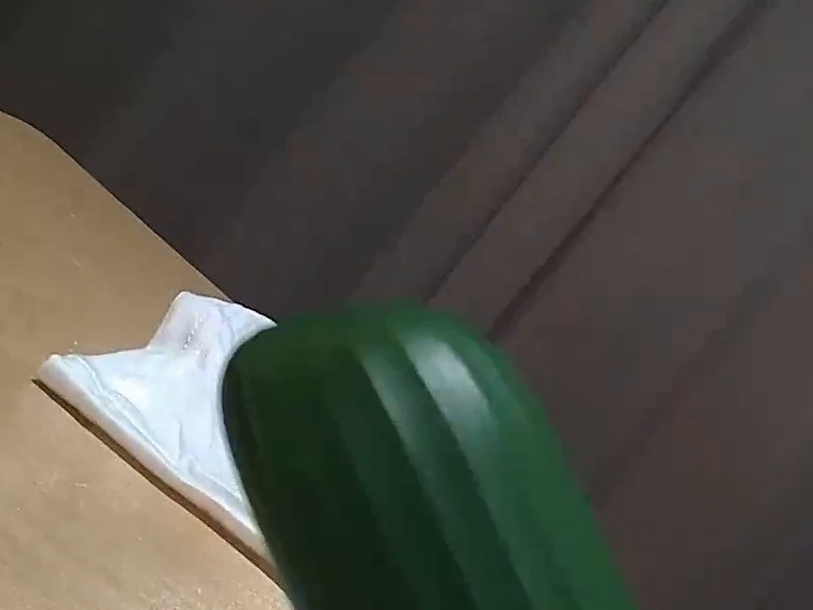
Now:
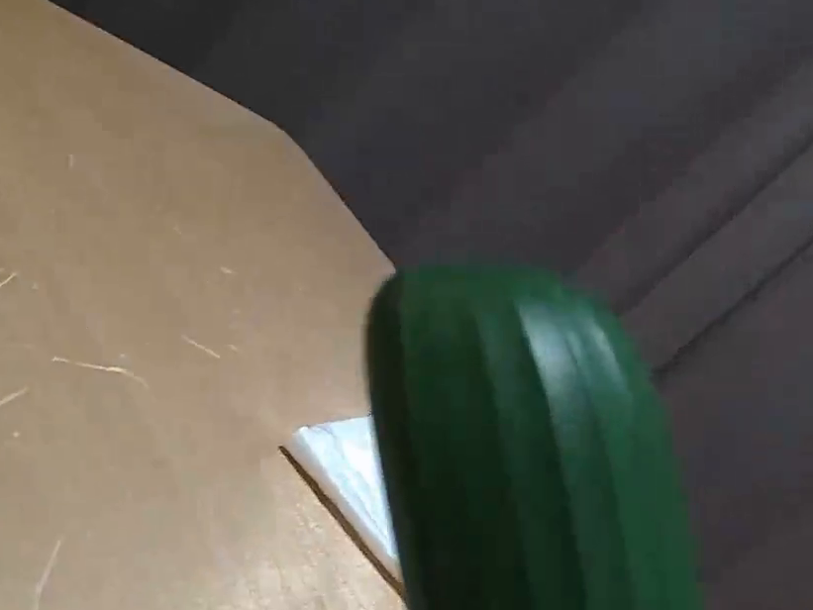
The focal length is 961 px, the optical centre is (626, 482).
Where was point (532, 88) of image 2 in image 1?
[304, 85]
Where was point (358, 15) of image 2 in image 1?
[117, 41]
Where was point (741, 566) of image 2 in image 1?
[597, 522]
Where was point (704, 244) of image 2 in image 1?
[502, 210]
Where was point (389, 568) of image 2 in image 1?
[156, 471]
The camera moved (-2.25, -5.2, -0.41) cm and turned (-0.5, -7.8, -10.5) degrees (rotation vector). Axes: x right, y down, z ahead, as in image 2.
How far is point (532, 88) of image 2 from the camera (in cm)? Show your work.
Match in image 1: (304, 85)
Lens distortion: too large to triangulate
Depth ≈ 112.1 cm
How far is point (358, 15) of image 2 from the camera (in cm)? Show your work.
Match in image 1: (117, 41)
Lens distortion: too large to triangulate
Depth ≈ 117.3 cm
